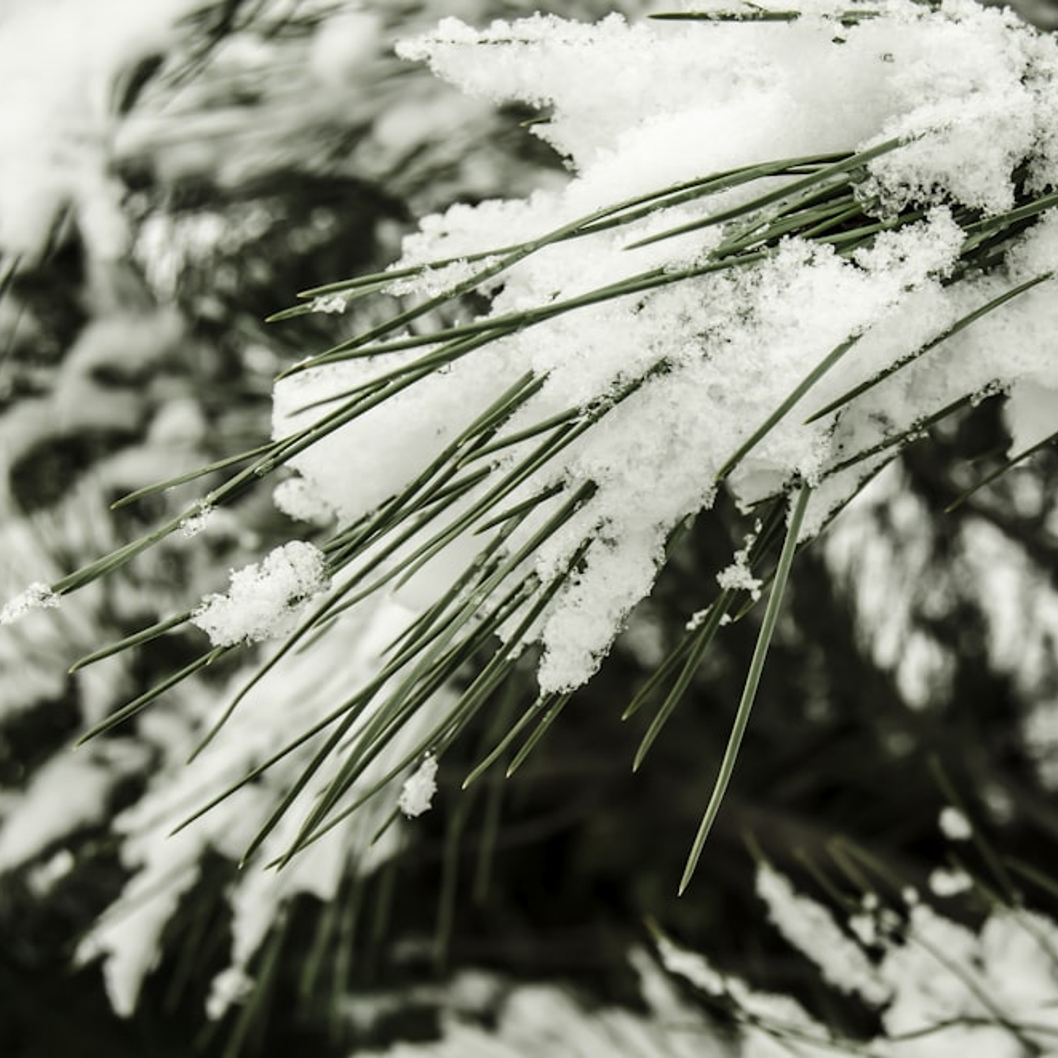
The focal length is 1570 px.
> From the camera, how far is pixel (766, 353)? Give it in cm. Format: JSON
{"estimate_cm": 26.1}
> Please report the distance between the lens and the snow crust @ (264, 596). Give it in cm. Format: JSON
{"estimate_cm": 25.9}
> How far does the camera sit from pixel (627, 82)? Give it in cm. Format: JSON
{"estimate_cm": 29.4}
> What's the depth of pixel (830, 326) in this frame? Give it in cm. Format: JSON
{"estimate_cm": 25.5}
> If I'm looking through this camera, how far away is pixel (948, 224)? Give it in cm. Format: JSON
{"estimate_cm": 26.7}
> How much is the distance from pixel (766, 353) to the snow crust @ (264, 596)? Give it in cm. Format: JSON
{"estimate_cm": 9.2}
> Please estimate how far pixel (948, 224) lies from pixel (627, 82). Give it in cm. Format: JSON
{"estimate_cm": 7.0}
